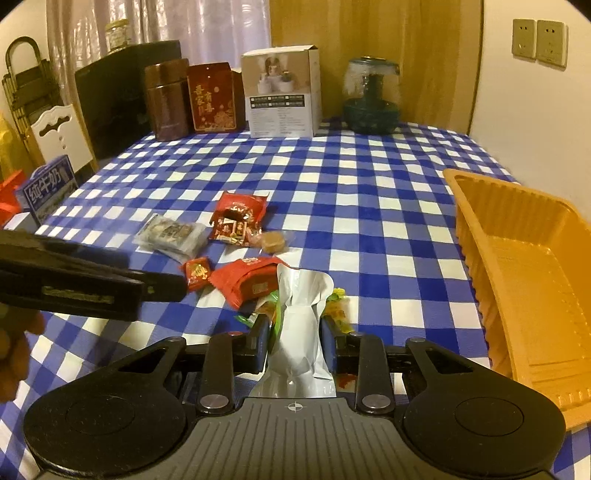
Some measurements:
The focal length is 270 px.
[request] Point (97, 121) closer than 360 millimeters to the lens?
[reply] No
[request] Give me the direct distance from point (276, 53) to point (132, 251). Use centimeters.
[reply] 41.7 centimeters
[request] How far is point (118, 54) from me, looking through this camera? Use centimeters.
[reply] 55.7 centimeters
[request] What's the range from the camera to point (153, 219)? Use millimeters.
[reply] 293 millimeters
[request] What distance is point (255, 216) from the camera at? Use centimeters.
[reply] 29.9 centimeters
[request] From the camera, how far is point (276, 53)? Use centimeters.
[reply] 40.7 centimeters
